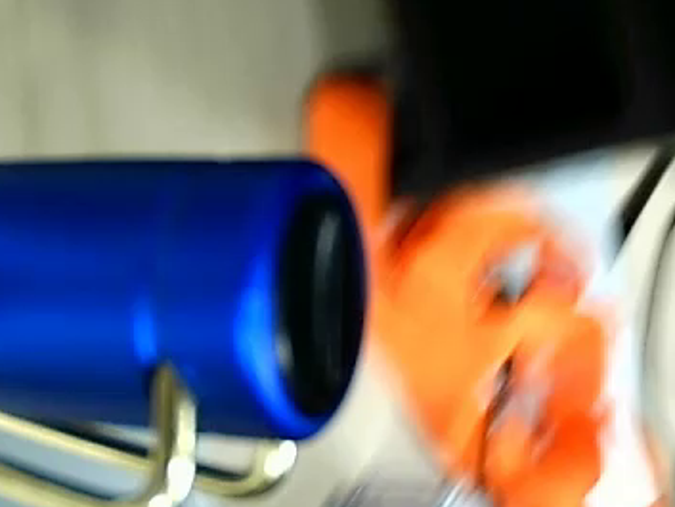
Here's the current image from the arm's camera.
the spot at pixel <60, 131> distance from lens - 0.30 meters
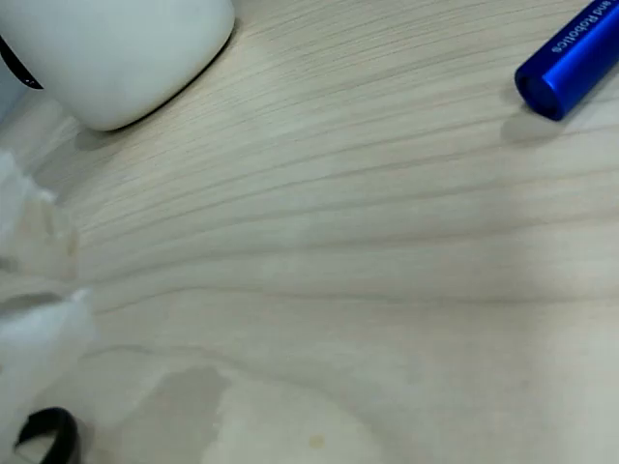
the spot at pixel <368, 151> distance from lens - 0.11 meters
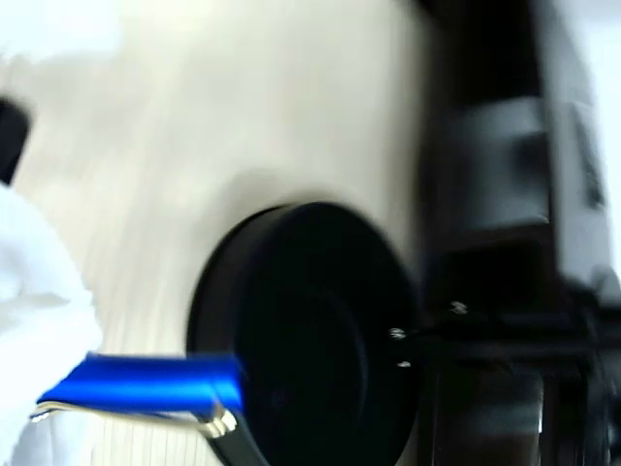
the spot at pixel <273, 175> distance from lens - 0.30 meters
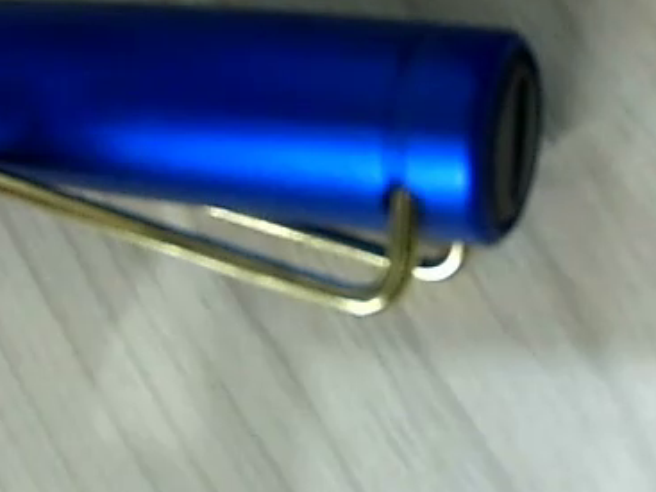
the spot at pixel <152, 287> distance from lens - 0.07 meters
